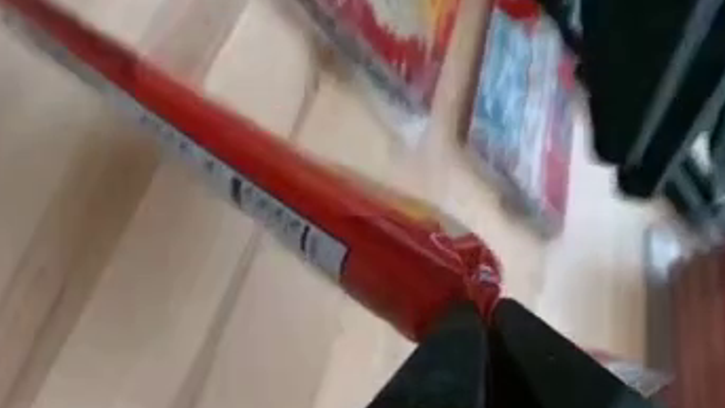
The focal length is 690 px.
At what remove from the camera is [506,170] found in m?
0.39

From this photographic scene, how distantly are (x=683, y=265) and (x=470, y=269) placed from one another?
46.4 cm

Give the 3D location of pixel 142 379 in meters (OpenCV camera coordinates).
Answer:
(-0.066, 0.053, 0.212)

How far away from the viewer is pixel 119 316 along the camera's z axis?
21.2 centimetres

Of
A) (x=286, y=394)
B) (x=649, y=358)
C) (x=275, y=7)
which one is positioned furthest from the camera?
(x=649, y=358)

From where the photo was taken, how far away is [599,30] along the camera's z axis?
17.4cm

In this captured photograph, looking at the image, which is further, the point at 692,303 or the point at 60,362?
the point at 692,303

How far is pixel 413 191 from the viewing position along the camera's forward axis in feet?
1.10

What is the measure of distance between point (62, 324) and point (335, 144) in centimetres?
14.0

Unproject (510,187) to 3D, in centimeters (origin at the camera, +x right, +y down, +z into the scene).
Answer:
(8.6, -1.0, 39.3)

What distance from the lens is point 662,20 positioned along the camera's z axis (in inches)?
6.47

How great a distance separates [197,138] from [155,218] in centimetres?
11.2

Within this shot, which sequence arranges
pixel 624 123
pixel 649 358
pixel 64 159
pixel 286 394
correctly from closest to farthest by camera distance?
pixel 624 123 < pixel 64 159 < pixel 286 394 < pixel 649 358

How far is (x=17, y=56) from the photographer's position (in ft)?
0.69

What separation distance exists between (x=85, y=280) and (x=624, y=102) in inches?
6.29

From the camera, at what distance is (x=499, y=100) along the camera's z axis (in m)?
0.40

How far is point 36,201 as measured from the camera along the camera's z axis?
0.668 feet

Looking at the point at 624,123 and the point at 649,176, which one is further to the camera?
the point at 649,176

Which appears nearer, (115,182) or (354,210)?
(354,210)

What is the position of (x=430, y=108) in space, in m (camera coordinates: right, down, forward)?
(0.035, -0.048, 0.347)

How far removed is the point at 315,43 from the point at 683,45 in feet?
0.59

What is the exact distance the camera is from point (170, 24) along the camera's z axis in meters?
0.26

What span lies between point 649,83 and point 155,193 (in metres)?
0.16
